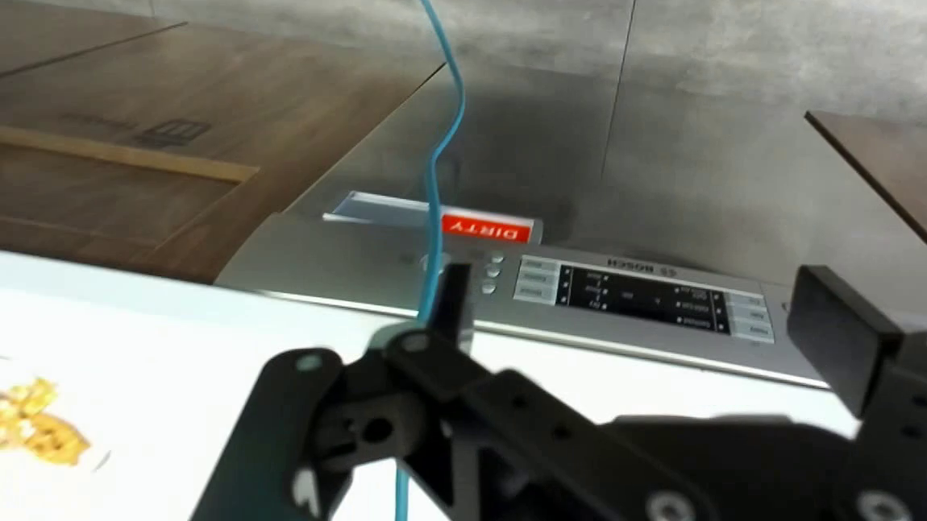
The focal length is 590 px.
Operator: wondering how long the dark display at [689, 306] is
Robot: Approximately 11.3cm
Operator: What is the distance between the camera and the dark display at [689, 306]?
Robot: Approximately 39.8cm
